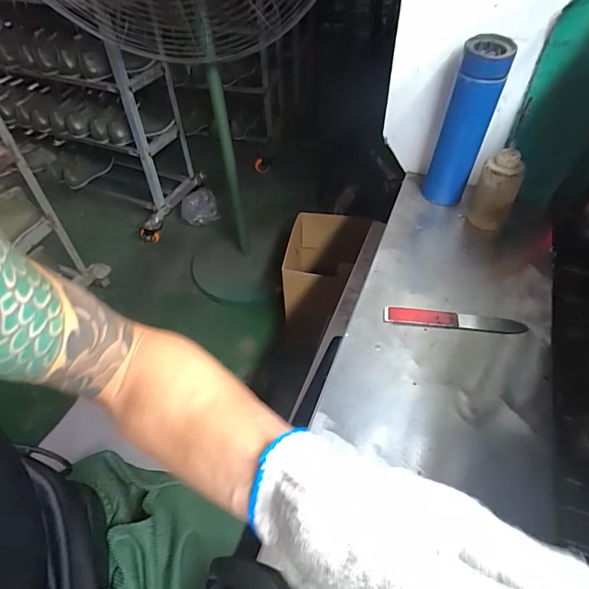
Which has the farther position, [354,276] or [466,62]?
[354,276]

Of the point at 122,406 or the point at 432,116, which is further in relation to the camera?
the point at 432,116

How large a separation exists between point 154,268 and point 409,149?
3.977 feet

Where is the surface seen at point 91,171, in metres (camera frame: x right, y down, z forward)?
(-0.877, -0.531, 1.803)

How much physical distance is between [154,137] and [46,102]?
42.8 centimetres

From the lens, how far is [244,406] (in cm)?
28.1

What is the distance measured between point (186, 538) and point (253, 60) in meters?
1.882

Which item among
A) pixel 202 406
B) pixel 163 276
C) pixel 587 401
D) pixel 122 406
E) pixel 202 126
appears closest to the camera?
pixel 202 406

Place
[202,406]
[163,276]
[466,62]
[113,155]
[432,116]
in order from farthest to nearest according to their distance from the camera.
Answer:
[113,155] → [163,276] → [432,116] → [466,62] → [202,406]

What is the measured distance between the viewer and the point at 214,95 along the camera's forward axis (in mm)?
1157

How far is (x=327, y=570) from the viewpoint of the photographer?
16.2 centimetres

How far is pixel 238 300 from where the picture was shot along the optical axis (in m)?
1.464

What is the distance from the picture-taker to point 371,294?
0.553 m

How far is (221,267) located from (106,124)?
0.664m

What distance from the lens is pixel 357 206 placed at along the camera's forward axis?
1541mm

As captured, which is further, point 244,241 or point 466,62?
point 244,241

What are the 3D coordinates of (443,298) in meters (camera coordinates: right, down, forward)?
(0.192, 0.005, 0.537)

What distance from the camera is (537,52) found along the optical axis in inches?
21.54

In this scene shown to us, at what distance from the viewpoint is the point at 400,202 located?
66.6 centimetres

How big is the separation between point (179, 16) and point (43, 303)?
3.174 ft

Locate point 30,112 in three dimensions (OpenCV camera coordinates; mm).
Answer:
(-1007, -693, 1589)

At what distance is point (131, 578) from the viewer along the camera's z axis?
394mm

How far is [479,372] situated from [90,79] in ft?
4.906
